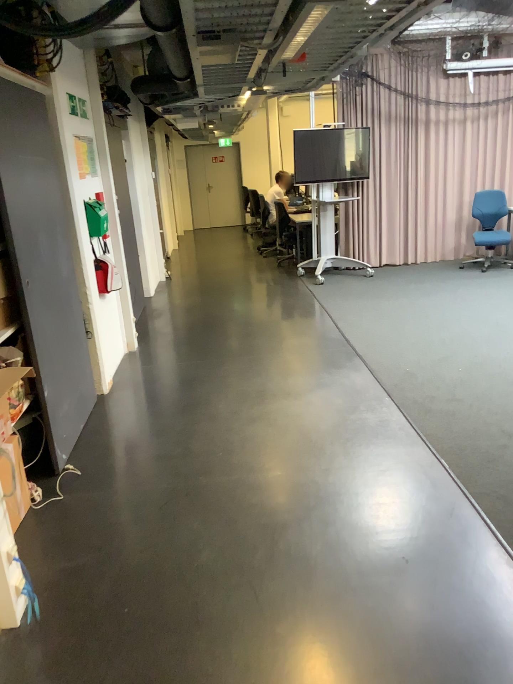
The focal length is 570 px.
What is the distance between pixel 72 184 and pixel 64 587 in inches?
101

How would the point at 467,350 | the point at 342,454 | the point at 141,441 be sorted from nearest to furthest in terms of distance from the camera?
the point at 342,454 < the point at 141,441 < the point at 467,350

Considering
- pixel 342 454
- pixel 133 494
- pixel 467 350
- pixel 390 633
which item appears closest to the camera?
pixel 390 633

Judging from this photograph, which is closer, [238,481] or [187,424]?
[238,481]

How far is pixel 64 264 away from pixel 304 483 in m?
1.97

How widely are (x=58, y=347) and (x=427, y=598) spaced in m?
2.37

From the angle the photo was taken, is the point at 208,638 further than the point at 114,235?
No

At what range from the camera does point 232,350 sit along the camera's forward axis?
493cm

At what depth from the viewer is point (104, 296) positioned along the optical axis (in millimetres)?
4395

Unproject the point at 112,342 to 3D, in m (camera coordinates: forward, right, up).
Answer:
(4.57, -1.15, -0.06)

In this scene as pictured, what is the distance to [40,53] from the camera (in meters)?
3.41

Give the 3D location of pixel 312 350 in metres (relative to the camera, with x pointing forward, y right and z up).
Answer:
(4.77, 0.48, -0.13)

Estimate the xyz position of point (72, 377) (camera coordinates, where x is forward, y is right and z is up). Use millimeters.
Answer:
(3406, -1100, -254)

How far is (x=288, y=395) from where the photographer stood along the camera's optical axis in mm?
3910

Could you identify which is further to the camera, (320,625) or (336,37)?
(336,37)

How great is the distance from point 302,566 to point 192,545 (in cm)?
49

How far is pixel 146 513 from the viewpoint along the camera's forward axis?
8.79 ft

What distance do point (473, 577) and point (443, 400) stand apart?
1.61m

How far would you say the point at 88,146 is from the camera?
4.29 m

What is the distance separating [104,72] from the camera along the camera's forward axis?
4734 millimetres

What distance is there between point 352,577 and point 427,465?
93 cm

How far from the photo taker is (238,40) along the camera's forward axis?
8.23ft

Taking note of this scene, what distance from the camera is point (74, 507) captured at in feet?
9.09
